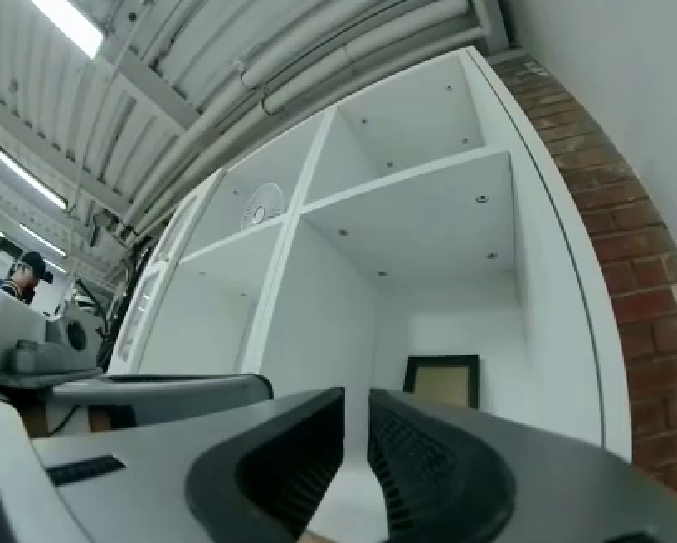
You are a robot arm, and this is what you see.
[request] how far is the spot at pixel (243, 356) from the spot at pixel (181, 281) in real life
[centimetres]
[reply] Around 25 cm, point to point.
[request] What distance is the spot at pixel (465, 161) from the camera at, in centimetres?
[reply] 21 cm, roughly.
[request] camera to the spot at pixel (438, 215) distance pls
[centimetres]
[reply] Approximately 28 cm.
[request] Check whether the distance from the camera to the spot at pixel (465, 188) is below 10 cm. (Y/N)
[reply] N
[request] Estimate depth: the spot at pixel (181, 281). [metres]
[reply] I'd estimate 0.56 m.
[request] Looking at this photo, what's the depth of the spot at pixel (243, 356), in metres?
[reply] About 0.64 m.
